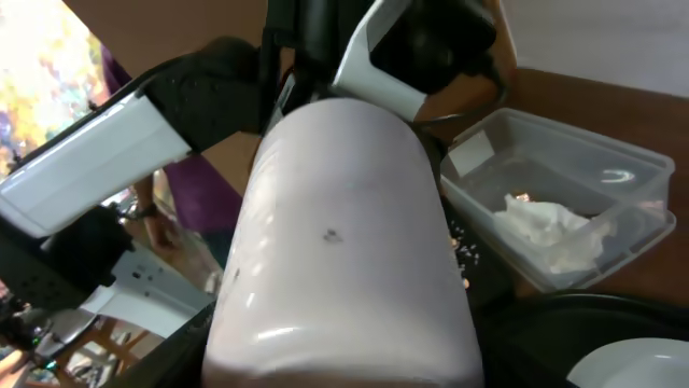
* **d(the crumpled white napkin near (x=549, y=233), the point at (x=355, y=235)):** 49.6 cm
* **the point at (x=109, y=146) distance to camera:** 26.3 cm
